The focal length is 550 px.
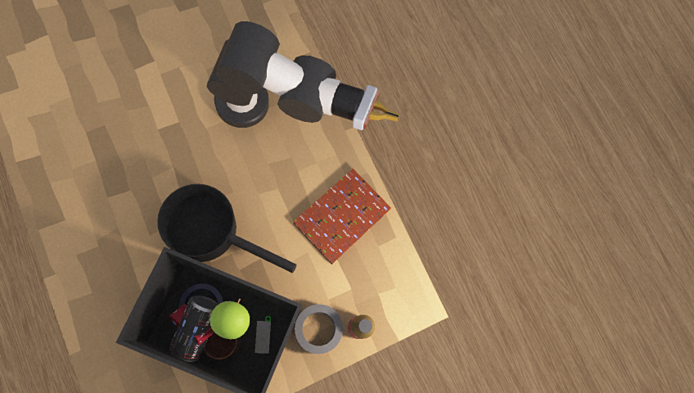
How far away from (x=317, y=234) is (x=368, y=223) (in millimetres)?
129

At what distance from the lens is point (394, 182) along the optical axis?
7.967 feet

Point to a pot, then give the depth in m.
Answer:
(205, 226), 1.338 m

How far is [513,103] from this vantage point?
8.519ft

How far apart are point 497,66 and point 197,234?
184.3 cm

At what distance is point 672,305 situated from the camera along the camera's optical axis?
95.40 inches

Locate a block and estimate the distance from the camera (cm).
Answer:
(263, 336), 126.2 cm

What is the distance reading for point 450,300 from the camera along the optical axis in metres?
2.319

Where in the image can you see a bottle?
(361, 327)

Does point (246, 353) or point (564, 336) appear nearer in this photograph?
point (246, 353)

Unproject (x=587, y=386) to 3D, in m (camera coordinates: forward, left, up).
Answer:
(2.289, -0.998, -0.791)

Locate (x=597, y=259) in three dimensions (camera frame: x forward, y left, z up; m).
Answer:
(2.440, -1.112, -0.281)

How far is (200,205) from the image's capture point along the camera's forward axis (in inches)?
53.14

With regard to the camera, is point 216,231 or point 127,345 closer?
point 127,345

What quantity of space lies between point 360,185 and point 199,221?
40.6 cm

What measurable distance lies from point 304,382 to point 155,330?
0.365 meters

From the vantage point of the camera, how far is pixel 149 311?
1.163 meters

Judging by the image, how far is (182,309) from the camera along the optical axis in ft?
3.802

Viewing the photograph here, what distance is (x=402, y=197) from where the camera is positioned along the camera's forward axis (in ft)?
7.918

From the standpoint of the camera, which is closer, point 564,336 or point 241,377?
point 241,377
